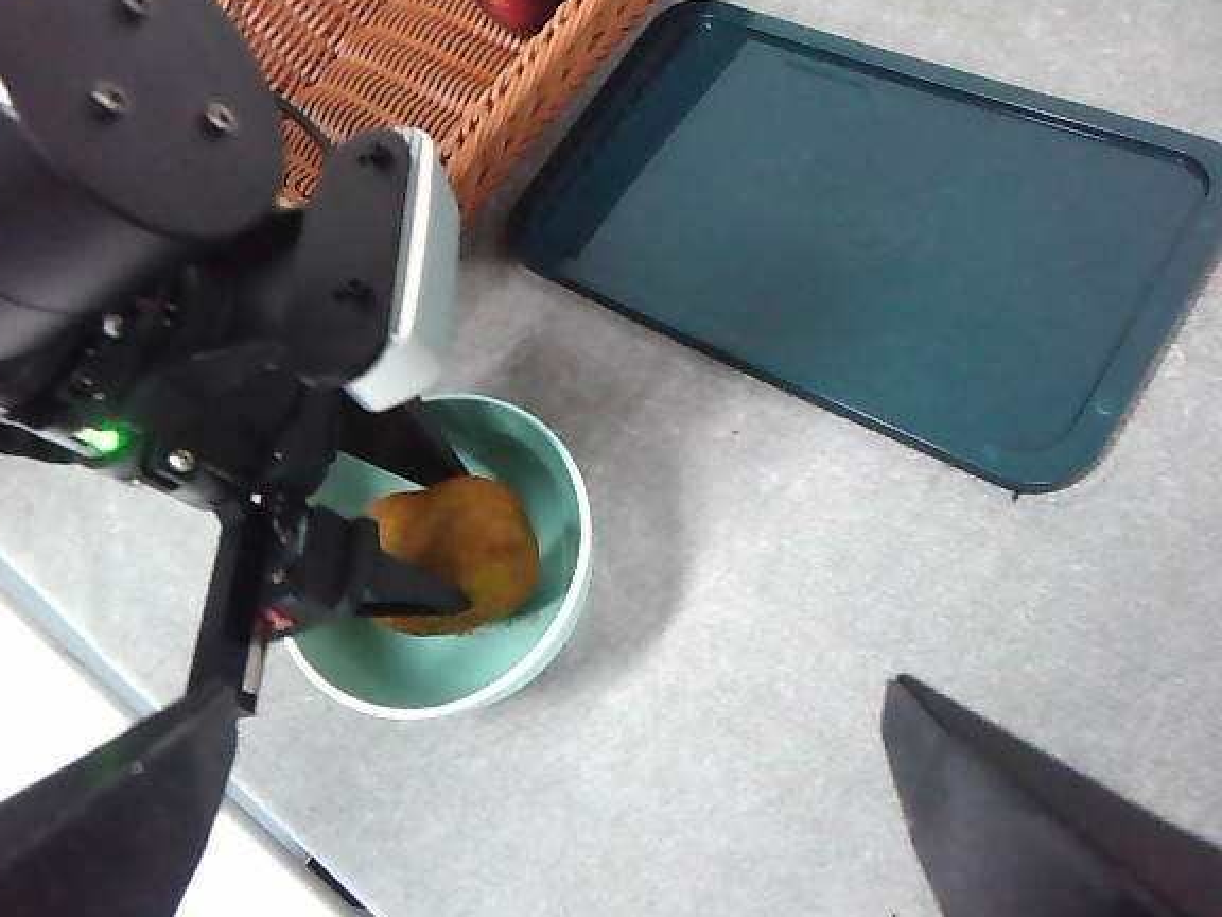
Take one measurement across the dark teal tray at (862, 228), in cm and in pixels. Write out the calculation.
Actual span ≈ 27.0 cm
Opposite edges: (603, 89), (1167, 340)
Apparent span = √((1167 − 603)² + (340 − 89)²) = 617 px
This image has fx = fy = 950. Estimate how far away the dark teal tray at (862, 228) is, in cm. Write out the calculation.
Distance from the camera = focal length × actual span ÷ apparent span = 950 × 27.0 ÷ 617 = 41.6 cm
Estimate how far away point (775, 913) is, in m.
0.313
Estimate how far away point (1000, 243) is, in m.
0.380
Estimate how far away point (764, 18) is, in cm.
45.4
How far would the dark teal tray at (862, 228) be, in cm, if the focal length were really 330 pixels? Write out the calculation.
Distance from the camera = focal length × actual span ÷ apparent span = 330 × 27.0 ÷ 617 = 14.4 cm
